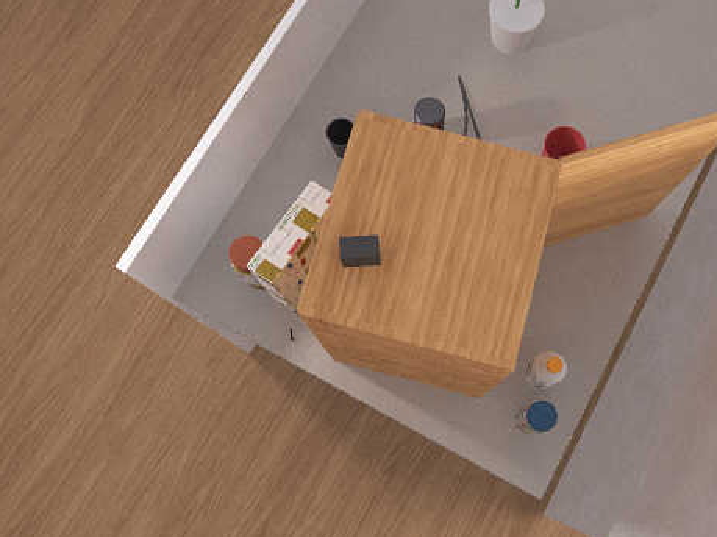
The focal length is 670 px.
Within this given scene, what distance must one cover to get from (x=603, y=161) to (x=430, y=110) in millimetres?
482

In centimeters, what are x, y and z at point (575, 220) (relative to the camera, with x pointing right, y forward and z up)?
(43.6, 131.4, 9.6)

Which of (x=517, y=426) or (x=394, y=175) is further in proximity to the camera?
(x=517, y=426)

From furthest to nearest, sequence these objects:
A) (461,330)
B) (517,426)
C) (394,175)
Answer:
(517,426)
(394,175)
(461,330)

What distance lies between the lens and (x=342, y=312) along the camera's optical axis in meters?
0.958

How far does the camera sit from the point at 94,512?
6.844 feet

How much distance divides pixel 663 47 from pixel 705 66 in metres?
0.108

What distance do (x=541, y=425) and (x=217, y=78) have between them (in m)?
1.772

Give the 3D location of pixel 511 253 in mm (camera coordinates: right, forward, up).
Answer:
(224, 964, 22)

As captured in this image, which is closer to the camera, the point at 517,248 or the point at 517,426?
the point at 517,248

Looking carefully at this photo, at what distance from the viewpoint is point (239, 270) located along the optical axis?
1.338m

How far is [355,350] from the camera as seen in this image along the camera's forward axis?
117.2cm

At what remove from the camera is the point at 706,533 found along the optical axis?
94.1 centimetres

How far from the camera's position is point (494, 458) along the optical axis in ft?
4.374

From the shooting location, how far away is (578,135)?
1412 mm

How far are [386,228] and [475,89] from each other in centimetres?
71.2

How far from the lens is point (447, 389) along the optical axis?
1.370 meters

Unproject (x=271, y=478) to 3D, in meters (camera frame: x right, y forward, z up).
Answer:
(-0.267, 2.073, -0.649)

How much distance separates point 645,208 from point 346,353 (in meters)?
0.706

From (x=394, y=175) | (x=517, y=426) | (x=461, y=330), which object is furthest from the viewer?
(x=517, y=426)

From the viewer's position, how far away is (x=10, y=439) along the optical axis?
85.29 inches

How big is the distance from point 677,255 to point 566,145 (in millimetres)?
837
